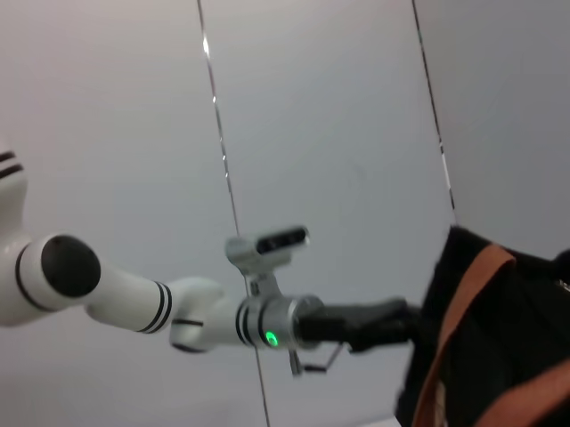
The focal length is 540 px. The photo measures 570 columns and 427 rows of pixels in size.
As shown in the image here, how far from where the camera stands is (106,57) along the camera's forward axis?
93.7cm

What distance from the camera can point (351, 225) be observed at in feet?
3.28

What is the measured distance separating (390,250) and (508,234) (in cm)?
20.8

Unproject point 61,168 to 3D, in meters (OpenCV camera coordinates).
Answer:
(-0.382, -0.077, 0.903)

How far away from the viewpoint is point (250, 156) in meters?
0.97

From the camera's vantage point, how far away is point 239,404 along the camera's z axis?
3.052 feet

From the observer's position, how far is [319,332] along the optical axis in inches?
21.56

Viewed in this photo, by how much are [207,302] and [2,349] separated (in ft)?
1.42

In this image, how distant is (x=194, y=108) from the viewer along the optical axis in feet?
3.15

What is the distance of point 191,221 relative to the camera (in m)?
0.94

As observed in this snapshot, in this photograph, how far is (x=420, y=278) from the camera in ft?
3.35

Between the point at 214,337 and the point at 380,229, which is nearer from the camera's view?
the point at 214,337

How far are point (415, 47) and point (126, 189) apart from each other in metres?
0.60

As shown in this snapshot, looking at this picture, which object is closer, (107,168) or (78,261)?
(78,261)

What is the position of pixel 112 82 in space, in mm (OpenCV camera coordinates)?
(-307, -228, 935)

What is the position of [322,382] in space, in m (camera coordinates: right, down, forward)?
(0.057, 0.302, 0.970)

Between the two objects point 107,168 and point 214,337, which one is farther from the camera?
point 107,168

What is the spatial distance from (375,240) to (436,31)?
1.307ft

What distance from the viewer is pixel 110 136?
92.5 centimetres

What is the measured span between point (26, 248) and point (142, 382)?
1.502 feet

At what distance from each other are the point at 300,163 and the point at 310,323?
0.48 meters
